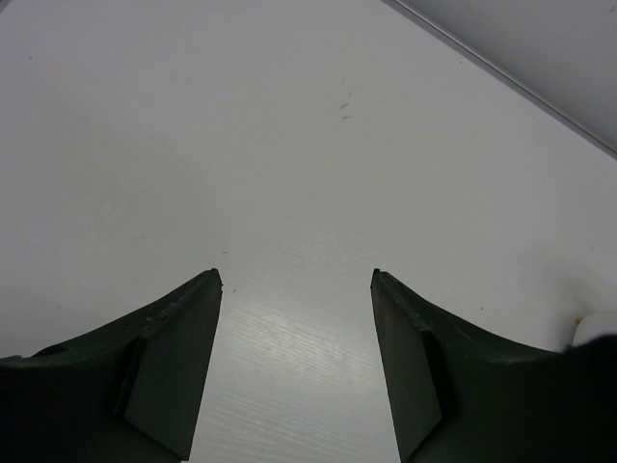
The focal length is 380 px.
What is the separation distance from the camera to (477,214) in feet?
1.669

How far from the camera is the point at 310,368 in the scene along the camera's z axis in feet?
1.215

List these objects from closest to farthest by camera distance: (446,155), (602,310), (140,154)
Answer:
(140,154) → (446,155) → (602,310)

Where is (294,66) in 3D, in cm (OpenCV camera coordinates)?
(-2.1, -20.2, 45.8)

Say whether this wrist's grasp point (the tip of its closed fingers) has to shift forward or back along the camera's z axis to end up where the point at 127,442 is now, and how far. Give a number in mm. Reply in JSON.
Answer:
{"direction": "back", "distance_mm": 73}

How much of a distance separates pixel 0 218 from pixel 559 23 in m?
0.771

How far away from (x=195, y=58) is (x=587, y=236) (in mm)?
619

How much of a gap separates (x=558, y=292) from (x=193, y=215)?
0.503 metres

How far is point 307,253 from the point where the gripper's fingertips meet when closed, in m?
0.252

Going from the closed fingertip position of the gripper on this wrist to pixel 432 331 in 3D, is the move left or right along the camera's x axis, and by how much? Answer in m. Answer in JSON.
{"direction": "right", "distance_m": 0.034}

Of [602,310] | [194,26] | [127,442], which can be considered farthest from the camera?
[602,310]

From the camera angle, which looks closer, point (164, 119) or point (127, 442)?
point (127, 442)

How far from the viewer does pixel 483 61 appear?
607 millimetres

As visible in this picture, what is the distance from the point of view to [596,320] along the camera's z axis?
0.507m

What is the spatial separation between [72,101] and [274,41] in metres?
0.234

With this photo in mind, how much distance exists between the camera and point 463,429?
0.065 m

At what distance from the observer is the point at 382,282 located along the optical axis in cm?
13.3

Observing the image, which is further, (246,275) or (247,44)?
(247,44)

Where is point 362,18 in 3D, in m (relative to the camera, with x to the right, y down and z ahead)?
(0.071, -0.298, 0.524)

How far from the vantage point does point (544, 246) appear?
543 millimetres

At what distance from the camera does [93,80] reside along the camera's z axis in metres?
0.364

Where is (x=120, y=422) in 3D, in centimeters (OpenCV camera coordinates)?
(-3.7, 3.7, 7.3)

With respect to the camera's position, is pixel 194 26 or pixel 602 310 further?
pixel 602 310

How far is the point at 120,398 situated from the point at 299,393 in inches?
12.34

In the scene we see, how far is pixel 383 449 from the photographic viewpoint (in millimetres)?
377

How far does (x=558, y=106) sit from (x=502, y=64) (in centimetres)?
13.4

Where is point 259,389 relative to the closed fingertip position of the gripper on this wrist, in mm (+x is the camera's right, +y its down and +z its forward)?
(-42, 127, 199)
